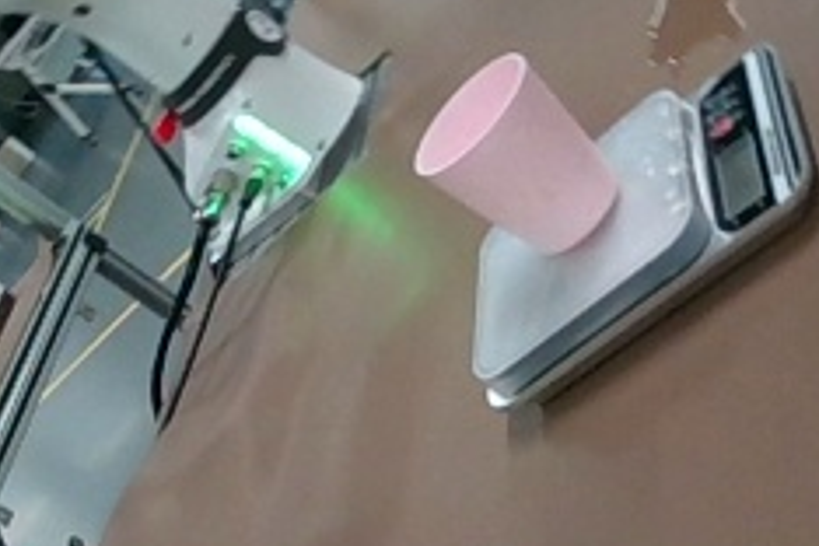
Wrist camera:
### Left or right: which way does the small kitchen scale at pixel <712, 166> travel to reach the pink cup in this shot?
left

### Fingers open to 10 cm. Is the pink cup narrow enough for them?
Yes.

